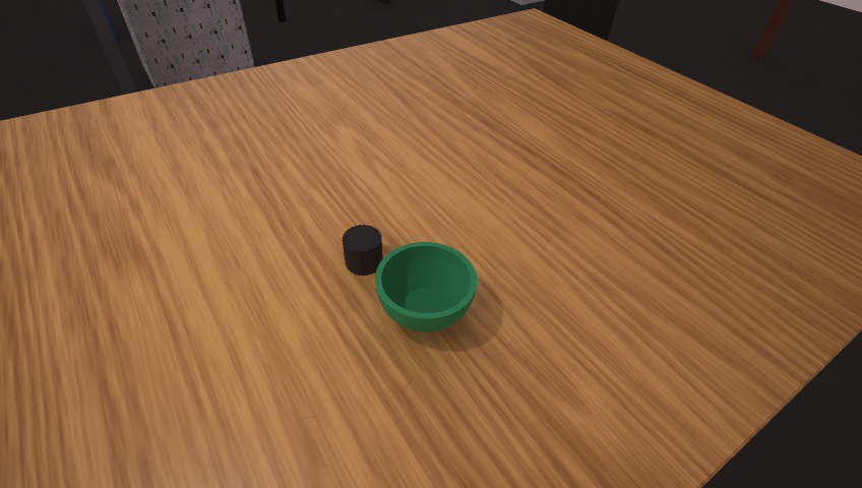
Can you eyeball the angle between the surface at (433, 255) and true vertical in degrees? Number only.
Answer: 8
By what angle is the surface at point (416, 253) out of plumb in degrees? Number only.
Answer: 6
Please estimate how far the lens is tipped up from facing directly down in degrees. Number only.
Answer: 46
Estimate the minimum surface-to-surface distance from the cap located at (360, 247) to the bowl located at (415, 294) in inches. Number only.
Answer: 0.9
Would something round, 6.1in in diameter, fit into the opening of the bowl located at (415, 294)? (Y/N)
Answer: N
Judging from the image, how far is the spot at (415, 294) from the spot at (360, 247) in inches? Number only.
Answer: 2.5
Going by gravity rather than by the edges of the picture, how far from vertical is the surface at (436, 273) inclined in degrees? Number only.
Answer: 31
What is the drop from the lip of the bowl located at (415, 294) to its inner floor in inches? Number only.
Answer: 1.5
